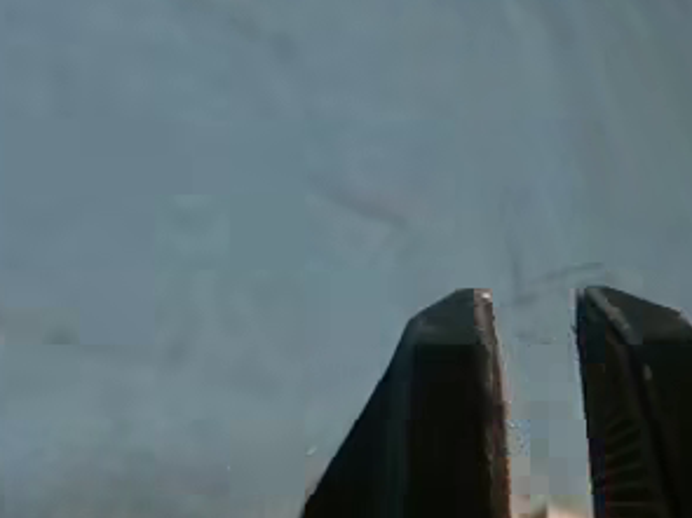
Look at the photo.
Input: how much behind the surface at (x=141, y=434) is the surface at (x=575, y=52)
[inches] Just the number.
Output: 8.8
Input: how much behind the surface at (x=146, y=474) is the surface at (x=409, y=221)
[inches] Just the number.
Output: 3.5
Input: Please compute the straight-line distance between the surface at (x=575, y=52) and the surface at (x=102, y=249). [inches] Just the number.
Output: 10.6
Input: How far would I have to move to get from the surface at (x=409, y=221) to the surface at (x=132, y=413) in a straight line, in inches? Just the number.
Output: 4.1
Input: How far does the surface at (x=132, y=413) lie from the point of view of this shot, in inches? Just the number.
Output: 6.0
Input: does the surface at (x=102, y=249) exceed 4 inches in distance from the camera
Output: yes
